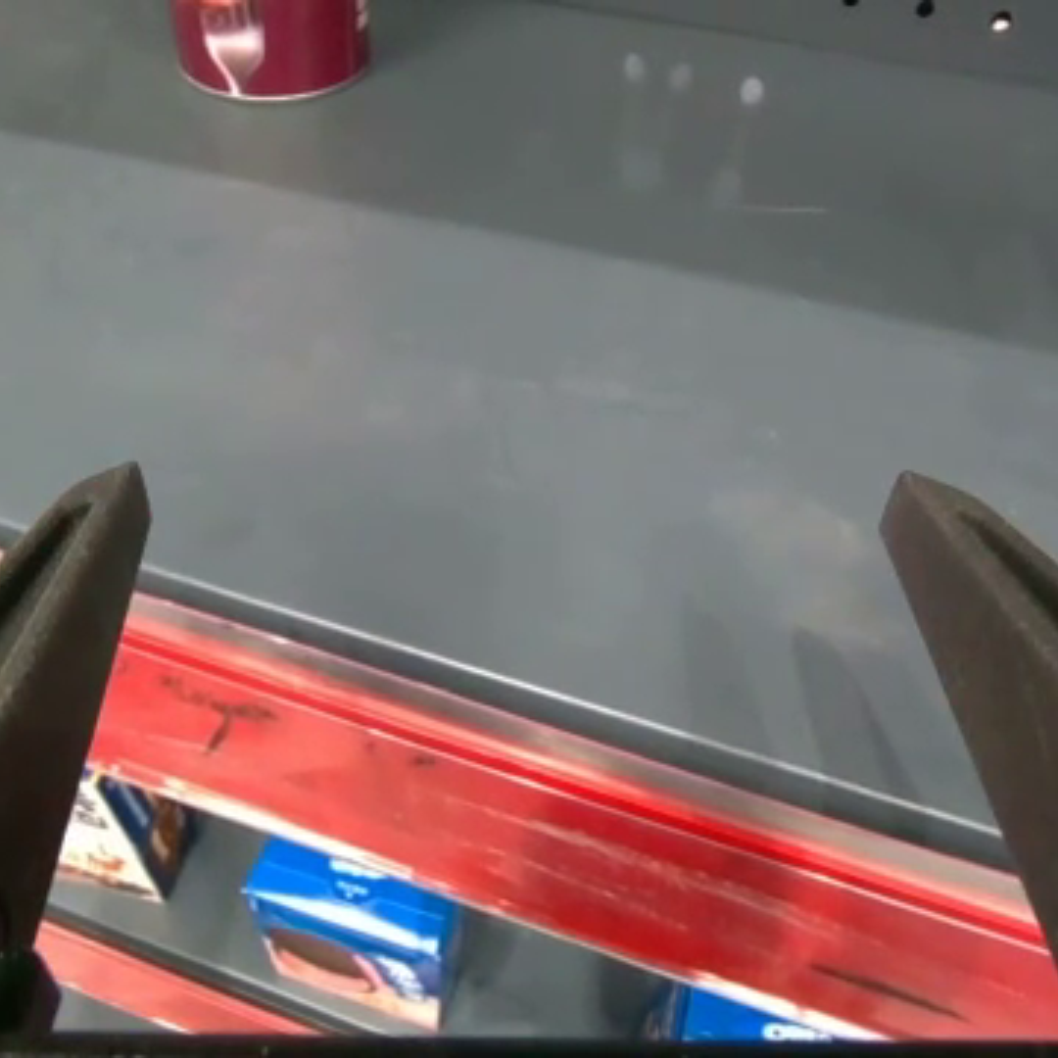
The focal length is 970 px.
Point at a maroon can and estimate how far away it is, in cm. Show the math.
Pixel: (265, 45)
Opposite edges: (177, 49), (368, 49)
Size in pixels = 368 − 177 = 191 px
Real size ≈ 7.0 cm
Distance = focal length × real size ÷ size in pixels = 970 × 7.0 ÷ 191 = 35.5 cm
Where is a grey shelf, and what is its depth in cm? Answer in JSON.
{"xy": [697, 324], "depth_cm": 27.6}
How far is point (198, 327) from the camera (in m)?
0.269
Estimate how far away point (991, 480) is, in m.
0.240
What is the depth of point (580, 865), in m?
0.197
